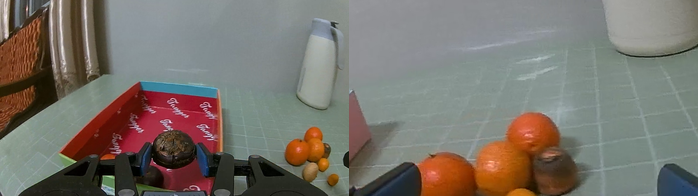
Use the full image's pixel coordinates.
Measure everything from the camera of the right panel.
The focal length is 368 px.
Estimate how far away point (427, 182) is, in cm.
21.8
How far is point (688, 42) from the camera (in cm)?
39.9
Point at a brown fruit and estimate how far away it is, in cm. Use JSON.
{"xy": [555, 171], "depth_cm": 22.1}
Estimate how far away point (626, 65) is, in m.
0.41
